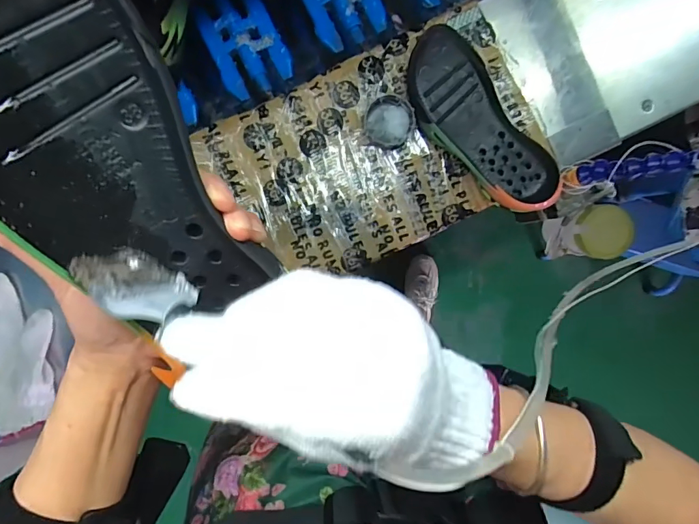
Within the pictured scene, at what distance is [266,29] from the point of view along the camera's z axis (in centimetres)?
57.0

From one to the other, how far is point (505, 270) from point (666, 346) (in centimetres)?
58.8

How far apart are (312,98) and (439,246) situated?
2.722 ft

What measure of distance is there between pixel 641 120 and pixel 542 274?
714 millimetres

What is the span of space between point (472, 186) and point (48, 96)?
472 mm

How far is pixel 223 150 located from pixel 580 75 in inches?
18.64

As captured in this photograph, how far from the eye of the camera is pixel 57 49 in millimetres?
177

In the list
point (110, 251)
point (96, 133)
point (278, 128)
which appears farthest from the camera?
point (278, 128)

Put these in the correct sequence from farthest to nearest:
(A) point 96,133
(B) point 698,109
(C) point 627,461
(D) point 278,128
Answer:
1. (B) point 698,109
2. (D) point 278,128
3. (C) point 627,461
4. (A) point 96,133

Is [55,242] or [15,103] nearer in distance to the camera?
[15,103]

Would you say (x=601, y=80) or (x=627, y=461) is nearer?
(x=627, y=461)

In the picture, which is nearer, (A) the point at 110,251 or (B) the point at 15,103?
(B) the point at 15,103

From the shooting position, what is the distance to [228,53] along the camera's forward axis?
0.57m

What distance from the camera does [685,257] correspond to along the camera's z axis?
90.8 cm

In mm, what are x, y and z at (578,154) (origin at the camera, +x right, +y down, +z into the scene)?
(297, -140, 563)

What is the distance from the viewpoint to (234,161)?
21.53 inches

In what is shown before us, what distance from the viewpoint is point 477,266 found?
4.216 ft

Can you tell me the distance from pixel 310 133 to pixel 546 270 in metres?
0.93

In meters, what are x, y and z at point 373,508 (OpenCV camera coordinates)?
(0.016, 0.162, 0.286)

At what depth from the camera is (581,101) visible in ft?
1.88

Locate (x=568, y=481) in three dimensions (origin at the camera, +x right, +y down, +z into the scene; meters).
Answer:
(0.126, 0.126, 0.250)

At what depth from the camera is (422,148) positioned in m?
0.55

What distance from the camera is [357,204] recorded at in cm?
55.7
